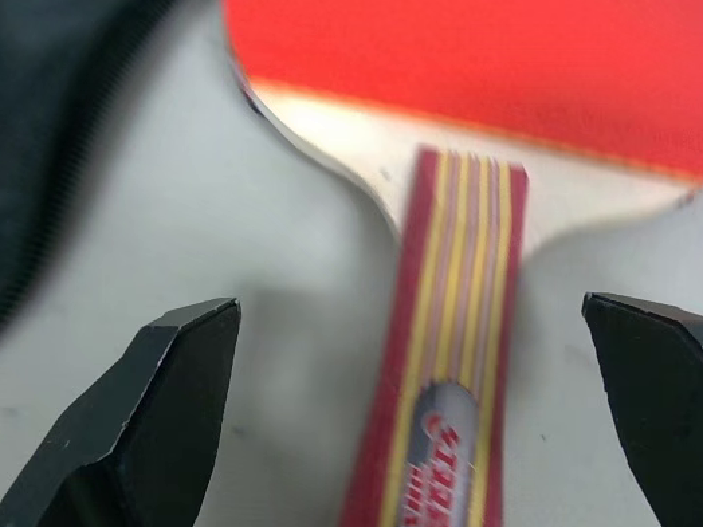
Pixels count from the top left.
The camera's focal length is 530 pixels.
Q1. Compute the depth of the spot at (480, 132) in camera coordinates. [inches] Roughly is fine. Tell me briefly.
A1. Roughly 5 inches from the viewpoint.

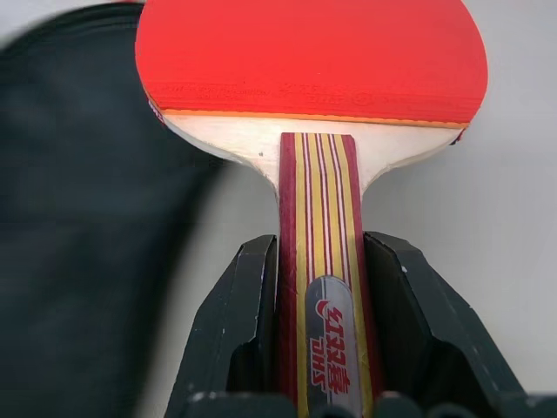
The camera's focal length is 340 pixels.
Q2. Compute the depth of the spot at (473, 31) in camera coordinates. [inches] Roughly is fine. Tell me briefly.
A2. Roughly 5 inches from the viewpoint.

